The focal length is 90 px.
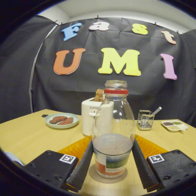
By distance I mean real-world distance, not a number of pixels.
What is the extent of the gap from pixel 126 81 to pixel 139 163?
0.647m

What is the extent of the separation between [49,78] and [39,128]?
0.593 meters

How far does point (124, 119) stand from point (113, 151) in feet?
0.156

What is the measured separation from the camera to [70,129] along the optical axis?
1.277 ft

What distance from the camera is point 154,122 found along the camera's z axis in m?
0.440

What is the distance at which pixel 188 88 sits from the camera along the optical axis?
525mm

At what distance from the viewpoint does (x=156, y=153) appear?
65 millimetres

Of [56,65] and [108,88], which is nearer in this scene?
[108,88]

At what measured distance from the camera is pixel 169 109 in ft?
1.905

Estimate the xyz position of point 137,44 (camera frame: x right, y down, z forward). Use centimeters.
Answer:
(33.4, -57.5, 62.5)

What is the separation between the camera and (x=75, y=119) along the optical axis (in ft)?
1.600

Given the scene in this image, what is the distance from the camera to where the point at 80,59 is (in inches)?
28.19

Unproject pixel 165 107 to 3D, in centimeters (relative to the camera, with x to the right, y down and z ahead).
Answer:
(56.4, 9.0, 58.7)

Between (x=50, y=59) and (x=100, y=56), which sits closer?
(x=100, y=56)

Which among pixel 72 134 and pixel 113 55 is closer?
pixel 72 134

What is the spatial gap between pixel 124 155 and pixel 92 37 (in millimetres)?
1002

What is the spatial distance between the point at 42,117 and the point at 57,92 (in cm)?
32.1

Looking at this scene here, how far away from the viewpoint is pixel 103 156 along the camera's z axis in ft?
0.304

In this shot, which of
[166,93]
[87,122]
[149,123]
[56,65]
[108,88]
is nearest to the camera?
[108,88]

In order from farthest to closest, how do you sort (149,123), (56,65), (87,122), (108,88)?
(56,65) → (149,123) → (87,122) → (108,88)

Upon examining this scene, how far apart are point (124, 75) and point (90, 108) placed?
470 millimetres

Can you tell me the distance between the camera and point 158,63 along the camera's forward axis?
58.7cm

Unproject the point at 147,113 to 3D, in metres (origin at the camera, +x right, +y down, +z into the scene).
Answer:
(0.271, 0.096, 0.434)
